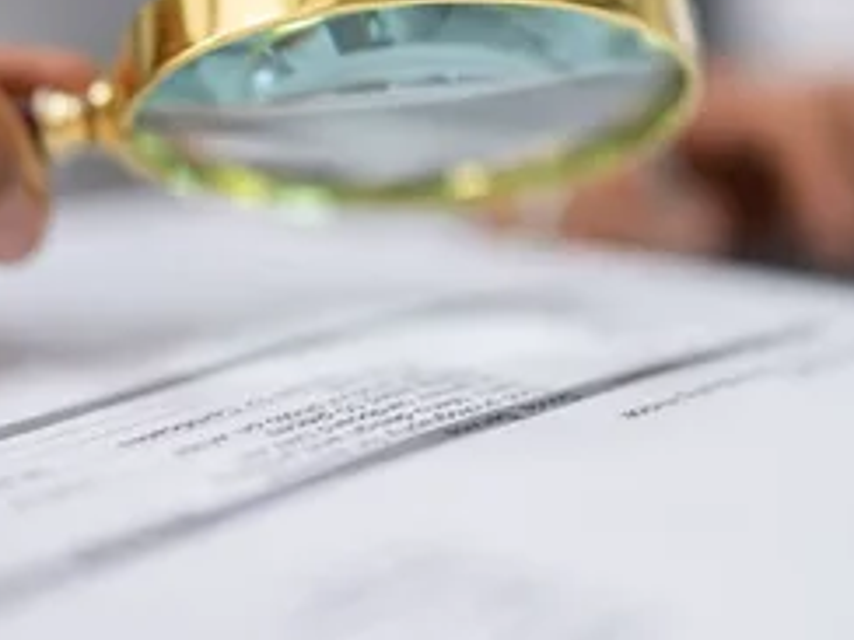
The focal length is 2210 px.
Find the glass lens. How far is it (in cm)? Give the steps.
Pixel: (404, 96)
Edge pixels: (131, 131), (677, 68)
Span in the image = √((677 − 131)² + (131 − 68)²) = 550 px
Real span ≈ 8.0 cm
Distance from the camera = focal length × real span / span in the image = 2210 × 8.0 / 550 = 32.1 cm
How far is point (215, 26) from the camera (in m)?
0.29
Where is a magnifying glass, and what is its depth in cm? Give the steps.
Pixel: (393, 71)
Edge pixels: (29, 106), (694, 36)
Span in the image = √((694 − 29)² + (106 − 36)²) = 669 px
Real span ≈ 9.4 cm
Distance from the camera = focal length × real span / span in the image = 2210 × 9.4 / 669 = 31.1 cm
